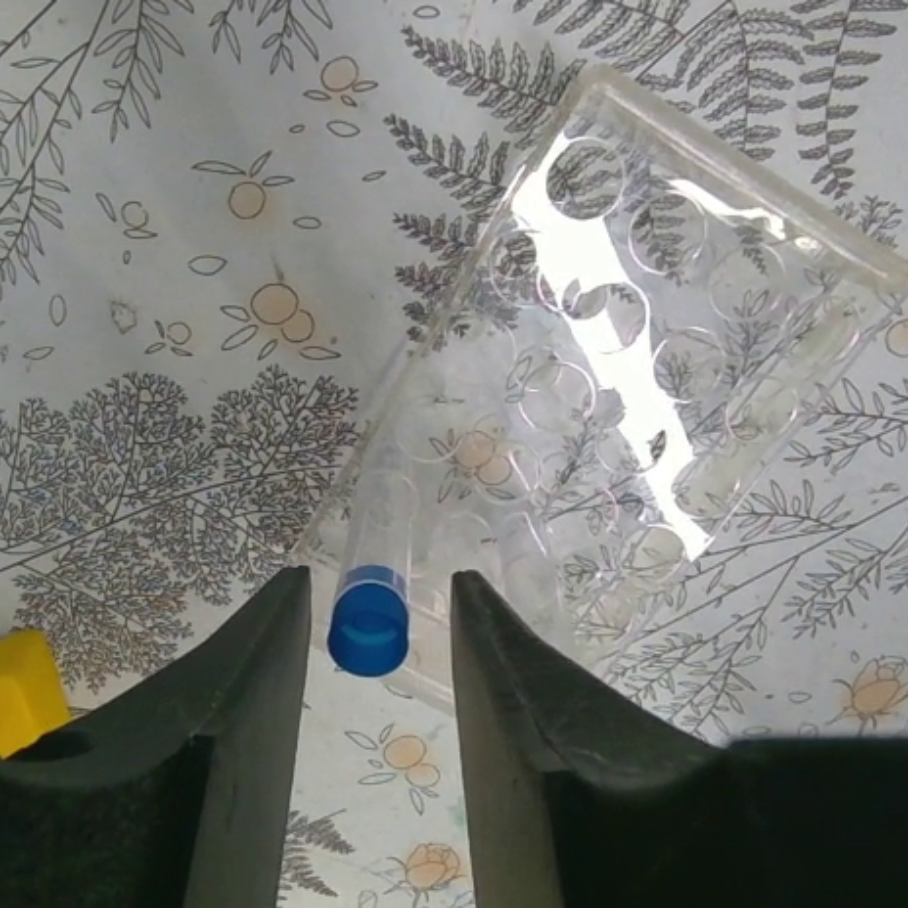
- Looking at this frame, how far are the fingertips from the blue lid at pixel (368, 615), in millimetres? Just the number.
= 18
